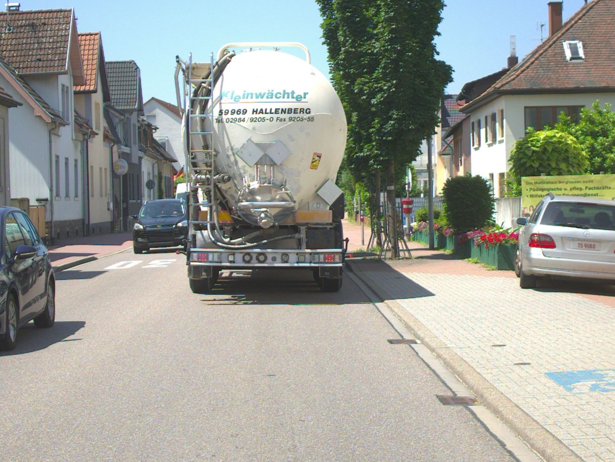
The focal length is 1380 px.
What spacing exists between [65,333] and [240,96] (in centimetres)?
507

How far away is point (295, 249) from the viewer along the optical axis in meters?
20.1

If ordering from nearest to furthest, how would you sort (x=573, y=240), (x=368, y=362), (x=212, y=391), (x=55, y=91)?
(x=212, y=391), (x=368, y=362), (x=573, y=240), (x=55, y=91)

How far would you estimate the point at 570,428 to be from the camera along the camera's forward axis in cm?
920

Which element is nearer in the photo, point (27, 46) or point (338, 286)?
point (338, 286)

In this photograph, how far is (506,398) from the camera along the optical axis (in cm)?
1071

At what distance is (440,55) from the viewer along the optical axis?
30.9m

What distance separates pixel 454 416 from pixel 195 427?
6.25 ft

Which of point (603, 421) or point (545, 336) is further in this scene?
point (545, 336)

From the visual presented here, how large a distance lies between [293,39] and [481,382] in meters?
10.1

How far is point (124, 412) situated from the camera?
10169 mm

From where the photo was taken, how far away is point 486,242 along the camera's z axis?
94.4 ft

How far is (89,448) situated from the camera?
8.75 m

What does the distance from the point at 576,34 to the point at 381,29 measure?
31608 mm

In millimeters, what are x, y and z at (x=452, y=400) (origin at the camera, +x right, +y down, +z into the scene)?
(1143, 1328, 10878)

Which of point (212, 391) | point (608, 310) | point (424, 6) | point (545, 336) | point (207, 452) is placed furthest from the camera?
point (424, 6)

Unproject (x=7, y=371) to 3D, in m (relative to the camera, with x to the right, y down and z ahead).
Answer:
(-2.80, 1.30, 12.84)

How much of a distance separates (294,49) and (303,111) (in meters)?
1.59

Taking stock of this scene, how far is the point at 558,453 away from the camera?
8304mm

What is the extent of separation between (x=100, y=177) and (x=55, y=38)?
7.85 m

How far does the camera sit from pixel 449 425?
9656 millimetres

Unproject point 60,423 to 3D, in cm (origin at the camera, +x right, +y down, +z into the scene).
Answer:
(-171, 132, 956)

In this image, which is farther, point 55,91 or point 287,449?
point 55,91
